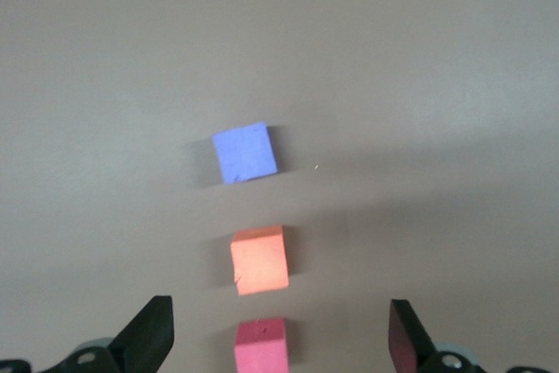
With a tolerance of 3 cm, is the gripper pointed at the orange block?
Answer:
no
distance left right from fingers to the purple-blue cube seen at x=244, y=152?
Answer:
left 5.9 cm
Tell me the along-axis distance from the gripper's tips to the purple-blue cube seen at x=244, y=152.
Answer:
approx. 25.7 cm
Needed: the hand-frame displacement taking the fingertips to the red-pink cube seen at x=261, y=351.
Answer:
left 4.3 cm, down 16.3 cm and forward 25.6 cm
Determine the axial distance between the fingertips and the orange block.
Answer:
approx. 25.5 cm
